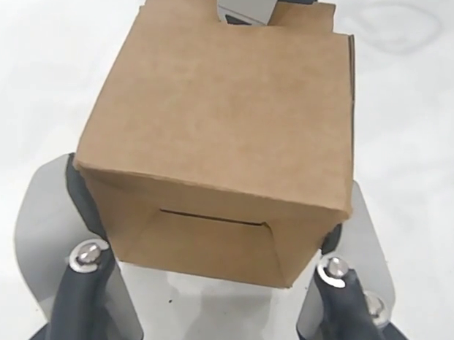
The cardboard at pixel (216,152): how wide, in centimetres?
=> Probably around 7.5 centimeters.
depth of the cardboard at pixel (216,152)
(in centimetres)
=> Somewhere near 9.5 centimeters.
